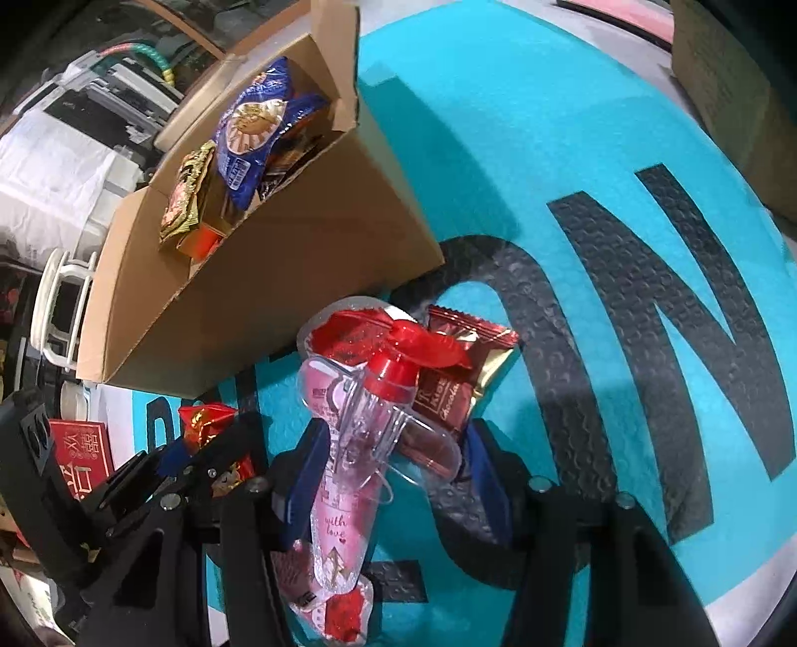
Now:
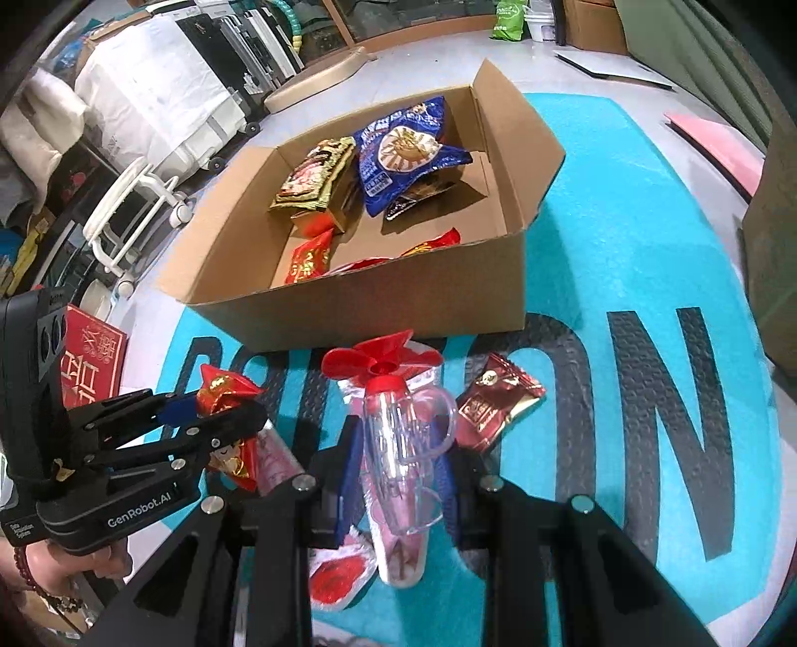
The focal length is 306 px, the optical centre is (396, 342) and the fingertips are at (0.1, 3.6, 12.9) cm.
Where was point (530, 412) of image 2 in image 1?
[506, 370]
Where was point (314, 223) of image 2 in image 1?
[201, 242]
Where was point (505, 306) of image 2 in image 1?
[402, 242]
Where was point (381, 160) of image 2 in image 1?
[231, 147]
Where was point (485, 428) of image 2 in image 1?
[450, 413]
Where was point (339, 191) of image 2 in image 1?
[213, 200]
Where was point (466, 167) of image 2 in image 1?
[334, 114]
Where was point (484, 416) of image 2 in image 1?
[445, 398]
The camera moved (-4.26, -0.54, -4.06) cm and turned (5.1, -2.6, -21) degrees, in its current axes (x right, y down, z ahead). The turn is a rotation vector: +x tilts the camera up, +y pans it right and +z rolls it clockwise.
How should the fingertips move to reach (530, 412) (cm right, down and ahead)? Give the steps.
Match in image 1: (506, 370)
Lens distortion: too large to triangulate
Depth by eye: about 16.4 cm
Right of the camera: about 7.9 cm
Down from the camera: about 4.1 cm
From the fingertips = (right, down, depth) - fingertips = (7.9, 4.1, 16.4) - (0.1, 3.6, 12.9) = (7.8, 0.5, 3.5) cm
Between the fingers? no
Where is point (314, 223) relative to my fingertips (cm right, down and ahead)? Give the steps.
Match in image 1: (201, 242)
Lens distortion: too large to triangulate
Depth by eye: about 26.8 cm
Right of the camera: about -7.8 cm
Down from the camera: about -11.4 cm
From the fingertips = (right, down, depth) - fingertips = (-7.8, -11.4, 26.8) - (0.1, 3.6, 12.9) = (-7.9, -15.0, 13.9) cm
Between the fingers? no
